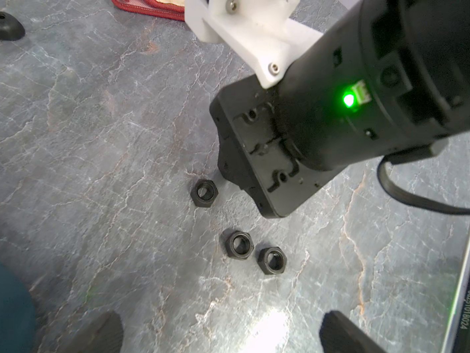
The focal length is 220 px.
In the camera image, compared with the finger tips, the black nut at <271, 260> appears higher.
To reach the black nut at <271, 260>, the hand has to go right.
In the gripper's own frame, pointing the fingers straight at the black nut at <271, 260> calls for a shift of 0.05 m to the right and 0.05 m down.
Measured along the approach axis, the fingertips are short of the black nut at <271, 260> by 0.09 m.
